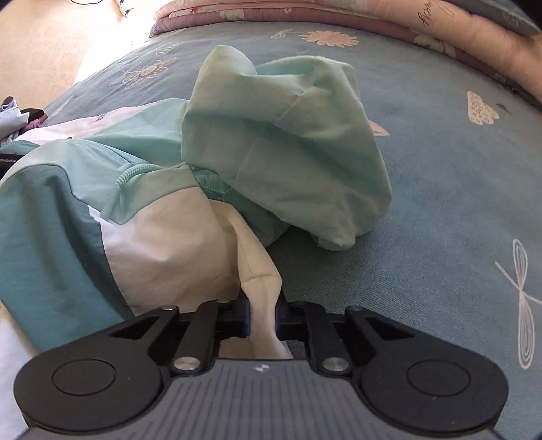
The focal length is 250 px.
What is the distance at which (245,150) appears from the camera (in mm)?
119

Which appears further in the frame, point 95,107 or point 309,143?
point 95,107

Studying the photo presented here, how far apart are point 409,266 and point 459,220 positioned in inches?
3.10

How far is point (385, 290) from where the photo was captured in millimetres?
163

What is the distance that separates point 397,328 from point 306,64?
0.12 metres

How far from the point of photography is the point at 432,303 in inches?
5.92

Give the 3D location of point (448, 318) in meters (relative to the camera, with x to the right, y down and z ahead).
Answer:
(0.139, 0.064, 0.141)

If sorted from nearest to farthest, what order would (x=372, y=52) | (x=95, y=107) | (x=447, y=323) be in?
1. (x=447, y=323)
2. (x=372, y=52)
3. (x=95, y=107)

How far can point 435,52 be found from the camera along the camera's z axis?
1.355 ft

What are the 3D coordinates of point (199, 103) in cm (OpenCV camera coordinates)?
(-3.0, -6.3, 10.9)

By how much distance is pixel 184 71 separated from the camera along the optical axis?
1.462 feet

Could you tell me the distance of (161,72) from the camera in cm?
48.1

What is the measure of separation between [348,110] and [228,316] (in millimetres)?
107

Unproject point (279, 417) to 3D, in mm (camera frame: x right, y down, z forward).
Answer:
(4, 37, 40)

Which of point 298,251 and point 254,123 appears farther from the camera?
point 298,251

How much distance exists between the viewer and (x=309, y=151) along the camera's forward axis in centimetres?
11.7

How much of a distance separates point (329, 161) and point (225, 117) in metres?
0.06

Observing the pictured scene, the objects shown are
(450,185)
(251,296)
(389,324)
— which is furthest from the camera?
(450,185)

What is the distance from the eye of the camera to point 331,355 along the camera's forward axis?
2.37 inches

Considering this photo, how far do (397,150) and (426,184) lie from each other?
0.05m

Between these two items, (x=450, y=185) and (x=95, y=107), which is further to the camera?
(x=95, y=107)

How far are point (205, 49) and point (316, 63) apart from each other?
1.946 feet

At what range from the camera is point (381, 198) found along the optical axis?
13.3 centimetres
